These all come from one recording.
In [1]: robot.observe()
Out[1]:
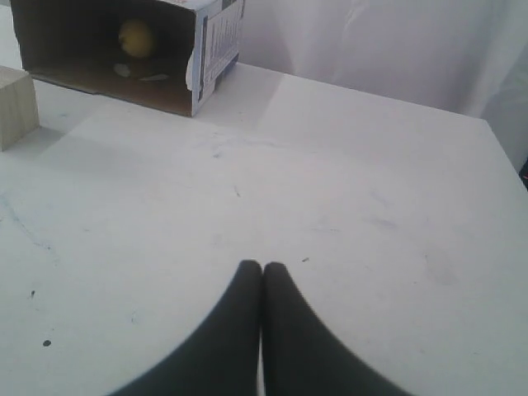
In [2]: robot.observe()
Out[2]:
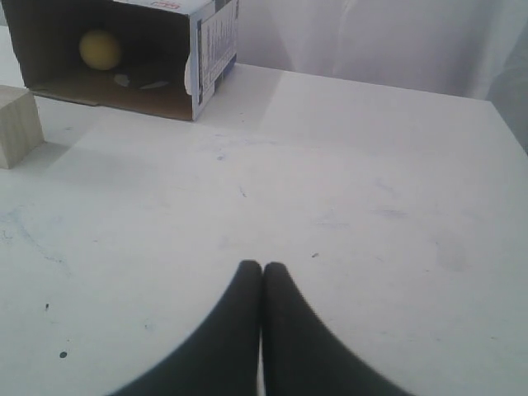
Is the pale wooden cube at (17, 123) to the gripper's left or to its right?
left
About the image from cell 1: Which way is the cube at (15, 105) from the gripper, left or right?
left
